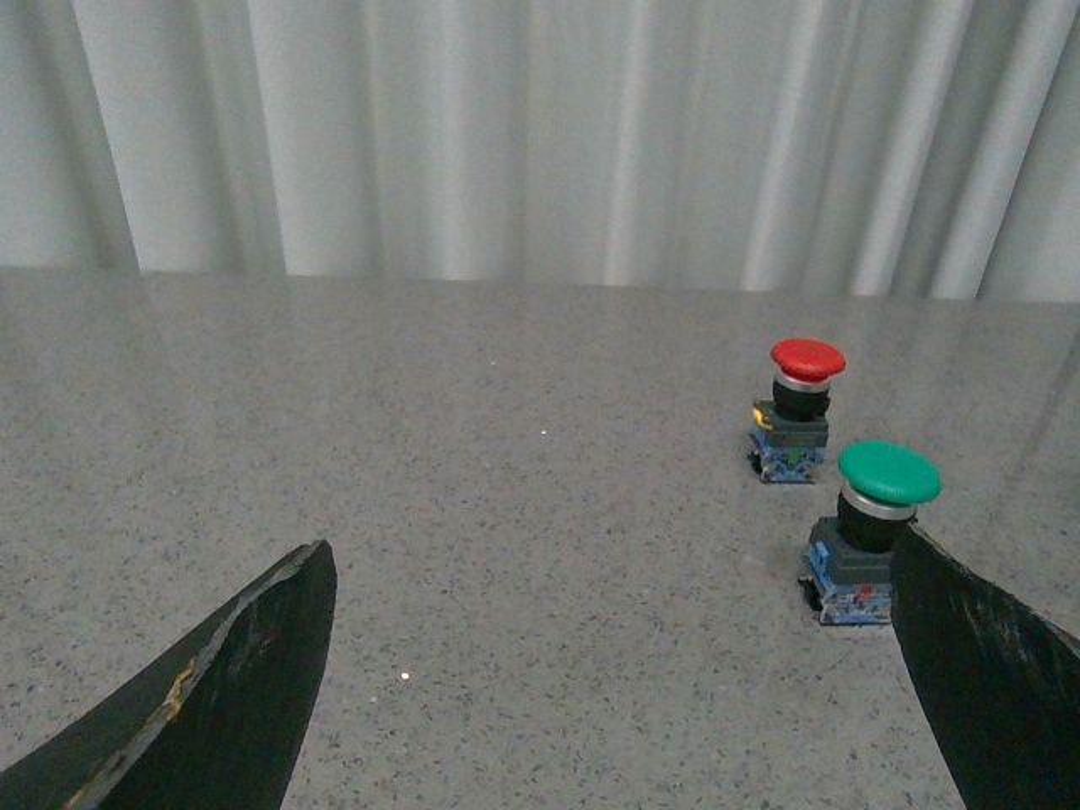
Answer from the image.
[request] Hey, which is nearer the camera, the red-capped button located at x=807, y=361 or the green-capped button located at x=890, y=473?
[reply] the green-capped button
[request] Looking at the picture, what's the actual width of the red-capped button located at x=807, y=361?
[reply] roughly 3.6 centimetres
